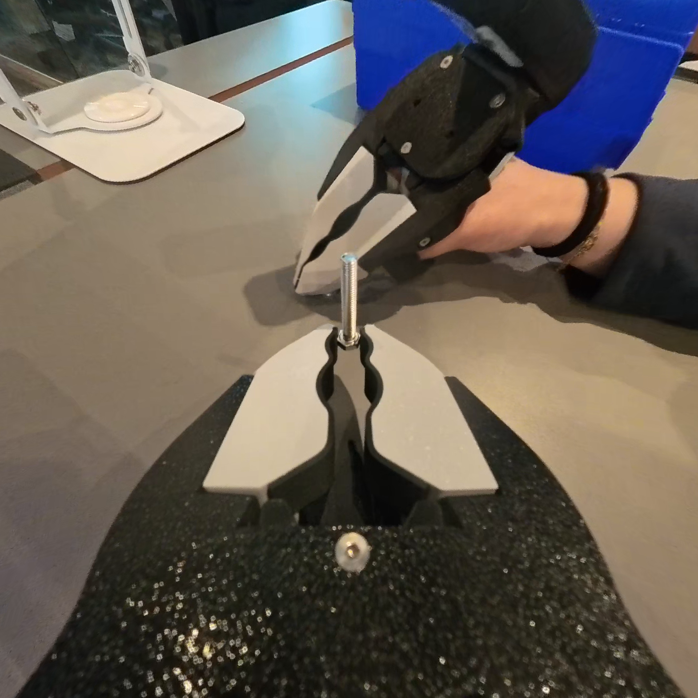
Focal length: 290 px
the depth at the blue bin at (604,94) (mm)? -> 228
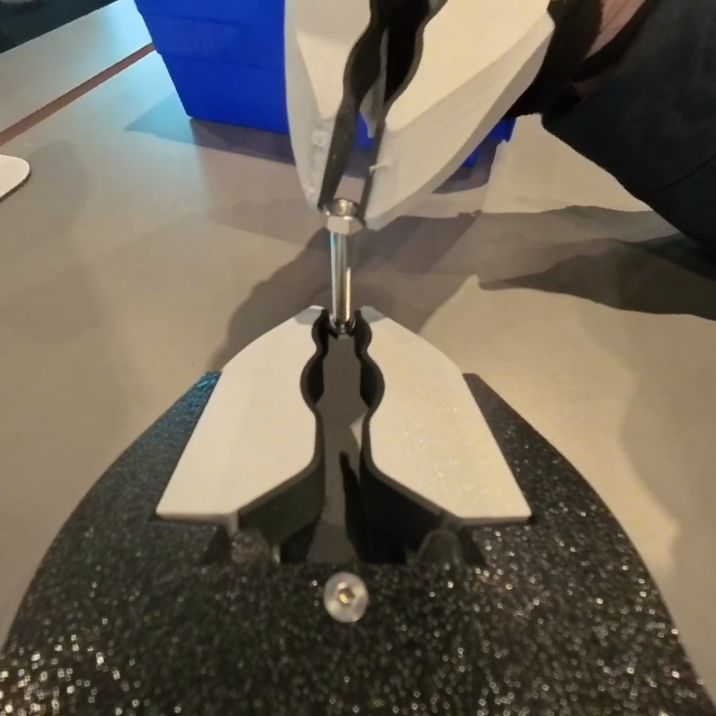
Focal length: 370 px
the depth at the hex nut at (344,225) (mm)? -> 94
